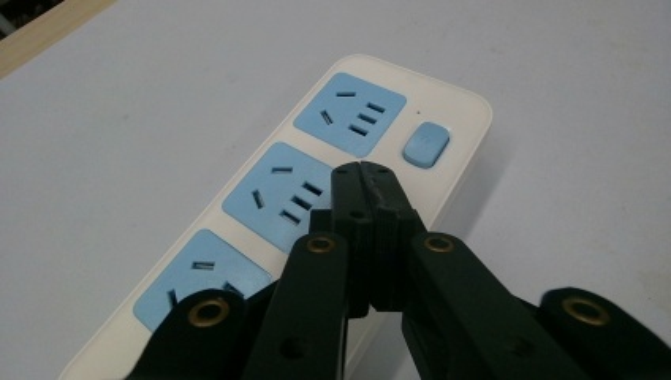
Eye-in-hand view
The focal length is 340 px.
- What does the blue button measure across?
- 0.012 m
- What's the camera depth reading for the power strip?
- 0.133 m
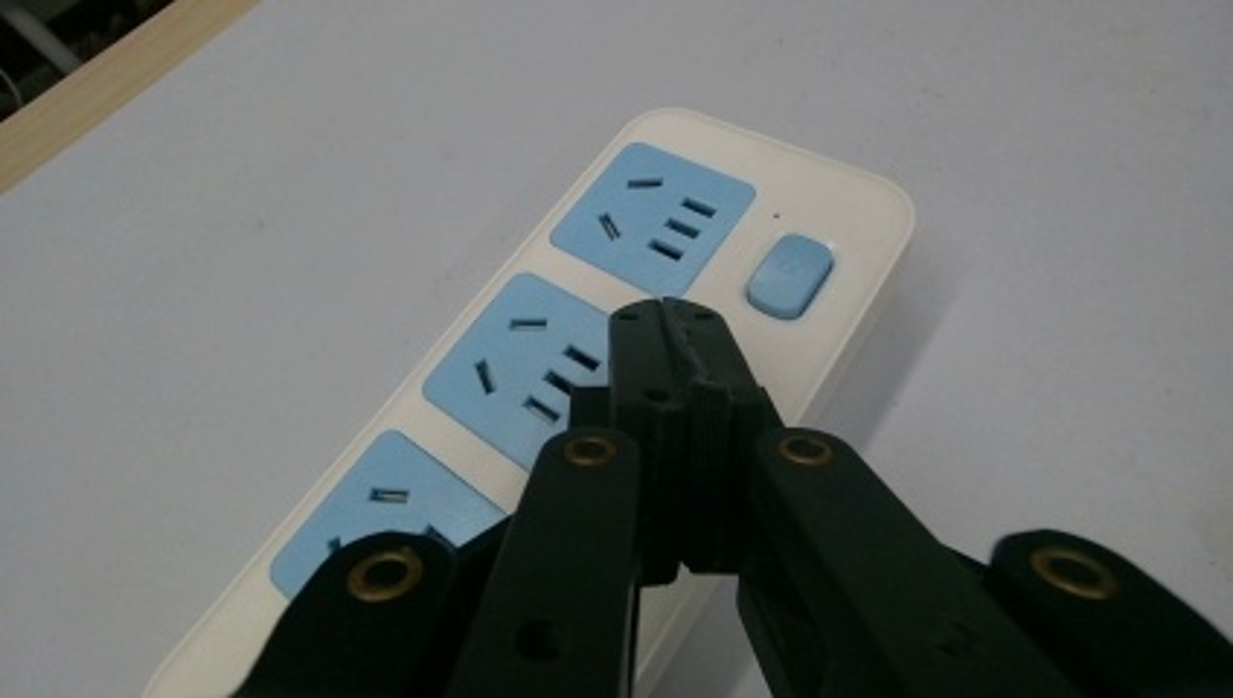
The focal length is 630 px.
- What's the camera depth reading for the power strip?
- 0.135 m
